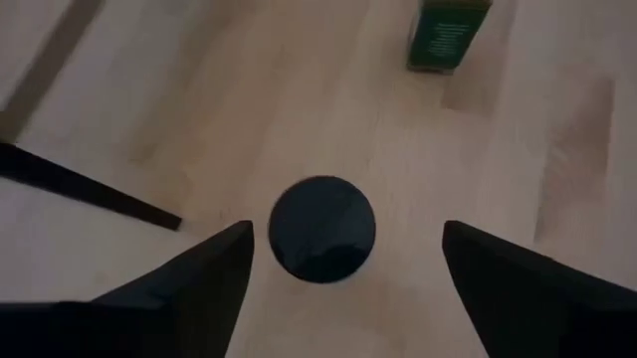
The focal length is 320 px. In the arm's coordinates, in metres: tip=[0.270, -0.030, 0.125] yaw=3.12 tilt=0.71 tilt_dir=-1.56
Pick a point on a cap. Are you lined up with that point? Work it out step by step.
Cap: pixel (322, 229)
Where the gripper would land if lowered vertically: (348, 247)
Error right in the image ≈ -0.010 m
Error up in the image ≈ 0.007 m
Image right, in the arm's axes = (cos(yaw), sin(yaw)) = (cos(3.12), sin(3.12)) = (-1.000, 0.022)
Image up, in the arm's axes = (-sin(yaw), cos(yaw)) = (-0.022, -1.000)
Move = error right · image right + error up · image up = -0.010 · (-1.000, 0.022) + 0.007 · (-0.022, -1.000) = (0.010, -0.007) m
Goal = tip + move = (0.270, -0.030) + (0.010, -0.007) = (0.280, -0.037) m
Length of the move = √(0.010² + (-0.007)²) = 0.012 m
Lined up (within 0.02 m)? 0.012 < 0.02, so yes
